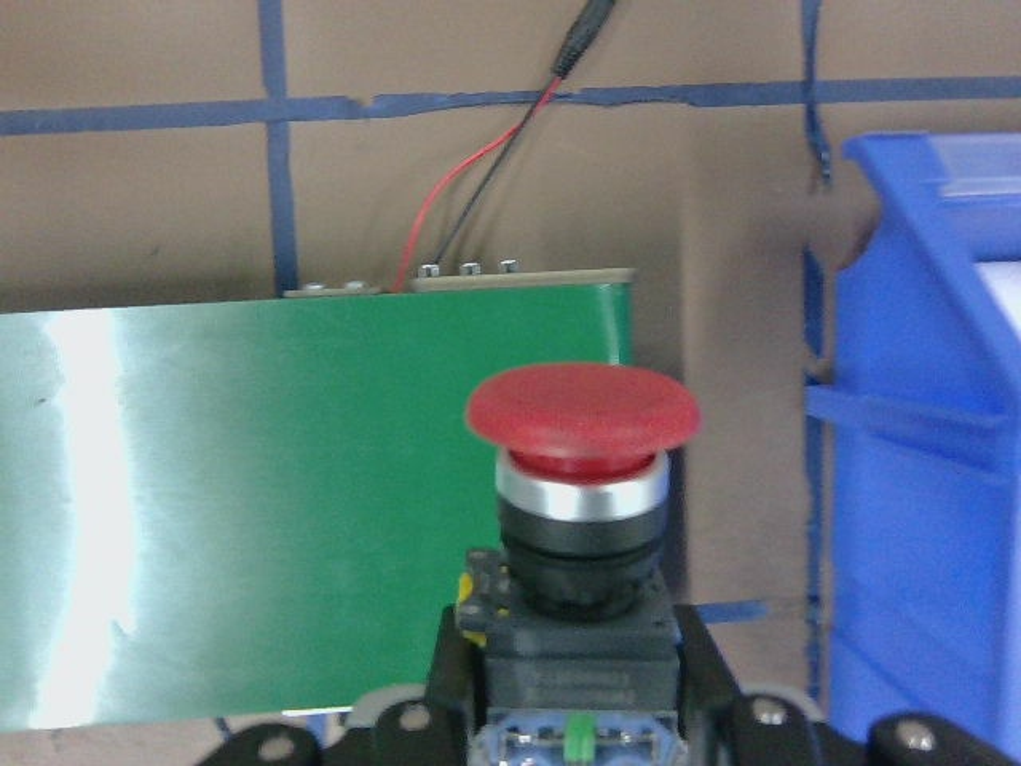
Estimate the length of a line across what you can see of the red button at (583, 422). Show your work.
Physical size ≈ 4.3 cm
Edges: (468, 422), (699, 422)
Size in the image = 699 − 468 = 231 px
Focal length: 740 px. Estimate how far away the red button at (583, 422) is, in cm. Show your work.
Distance = focal length × physical size / size in the image = 740 × 4.3 / 231 = 13.8 cm
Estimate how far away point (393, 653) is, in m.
0.271
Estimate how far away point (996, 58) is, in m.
0.334
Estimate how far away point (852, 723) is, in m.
0.337
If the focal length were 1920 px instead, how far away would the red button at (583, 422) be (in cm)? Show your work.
Distance = focal length × physical size / size in the image = 1920 × 4.3 / 231 = 35.7 cm
